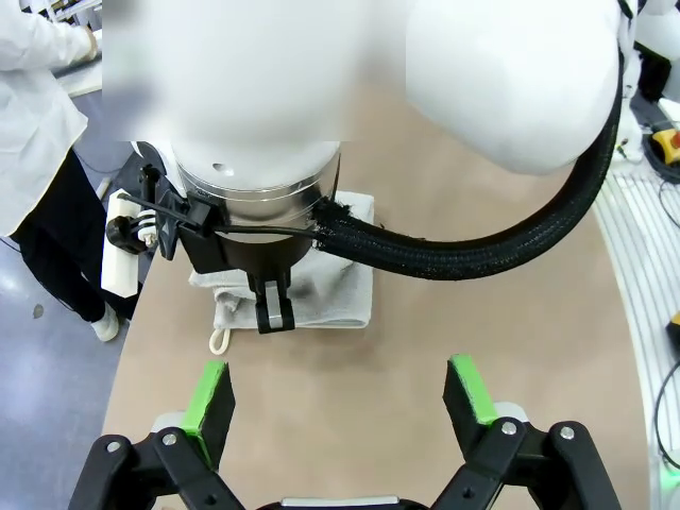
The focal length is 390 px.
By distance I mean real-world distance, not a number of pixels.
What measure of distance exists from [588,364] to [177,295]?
0.476 meters

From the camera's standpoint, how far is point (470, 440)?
10.3 centimetres

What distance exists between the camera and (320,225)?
19.5 centimetres

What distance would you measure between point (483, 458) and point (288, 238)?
15.9 cm

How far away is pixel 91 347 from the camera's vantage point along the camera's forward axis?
135.7 cm

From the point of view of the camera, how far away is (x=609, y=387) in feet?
1.087

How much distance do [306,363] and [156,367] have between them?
169mm

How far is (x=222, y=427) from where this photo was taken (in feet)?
0.378

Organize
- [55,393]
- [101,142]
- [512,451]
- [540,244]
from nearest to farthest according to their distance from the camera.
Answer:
[512,451] < [540,244] < [55,393] < [101,142]

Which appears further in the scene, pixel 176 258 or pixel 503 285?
pixel 176 258

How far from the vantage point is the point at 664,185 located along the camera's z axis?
2.212 feet

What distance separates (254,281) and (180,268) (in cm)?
23.3

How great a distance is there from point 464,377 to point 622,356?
0.370 metres

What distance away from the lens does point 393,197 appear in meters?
0.496

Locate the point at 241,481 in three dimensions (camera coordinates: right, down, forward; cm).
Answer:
(-9.2, 20.6, 31.4)

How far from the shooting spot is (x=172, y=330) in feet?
1.334

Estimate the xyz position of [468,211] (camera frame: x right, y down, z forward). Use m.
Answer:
(0.165, -0.064, 0.474)

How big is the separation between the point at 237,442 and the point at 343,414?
0.352ft

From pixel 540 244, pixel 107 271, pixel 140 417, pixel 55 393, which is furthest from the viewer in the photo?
pixel 55 393

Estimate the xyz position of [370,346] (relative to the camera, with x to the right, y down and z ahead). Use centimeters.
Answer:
(3.1, 8.6, 38.5)

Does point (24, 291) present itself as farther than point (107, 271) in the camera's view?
Yes

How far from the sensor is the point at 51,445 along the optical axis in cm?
111.8

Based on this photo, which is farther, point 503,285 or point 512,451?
point 503,285
